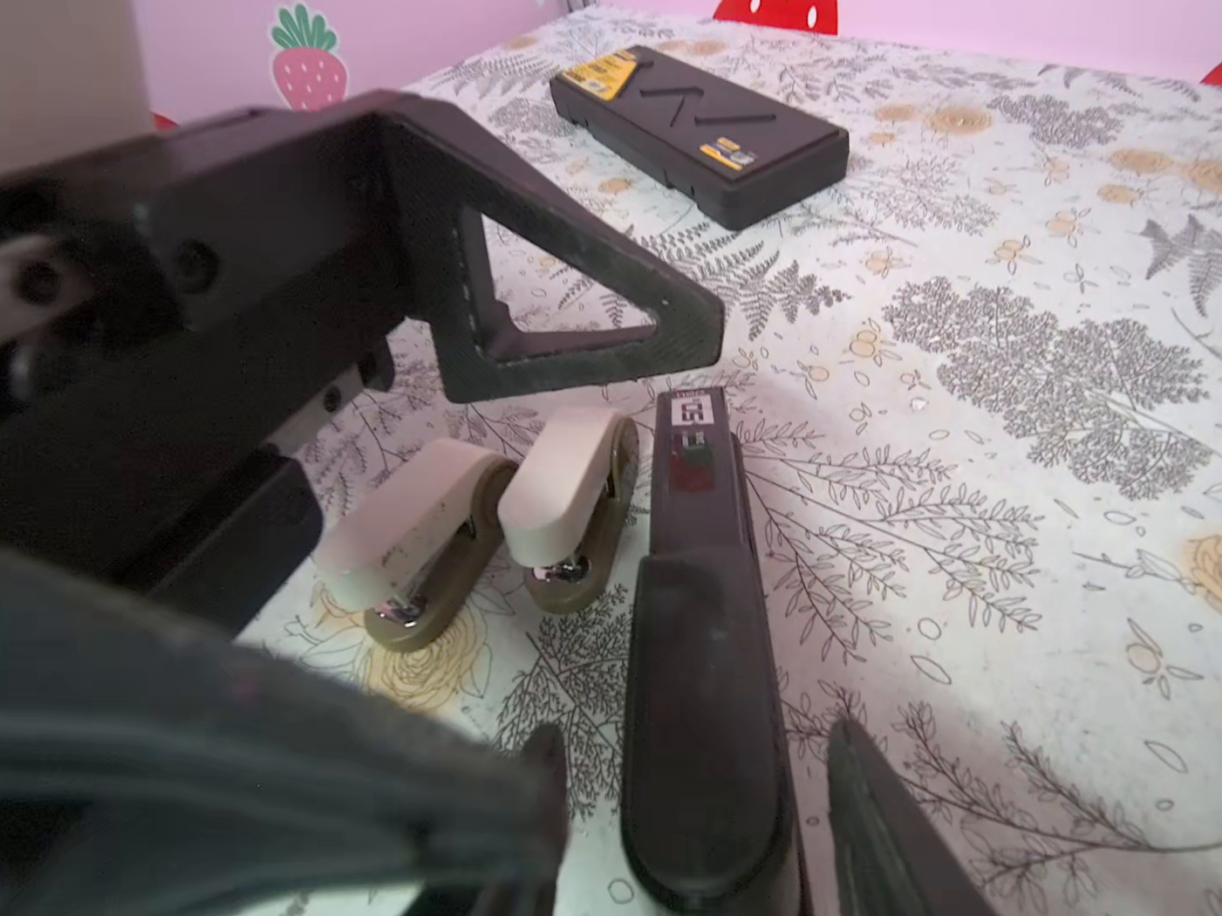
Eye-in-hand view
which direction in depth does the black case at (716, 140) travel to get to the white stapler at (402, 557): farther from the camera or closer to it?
closer

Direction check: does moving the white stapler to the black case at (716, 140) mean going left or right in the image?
right

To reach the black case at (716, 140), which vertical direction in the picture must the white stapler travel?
up

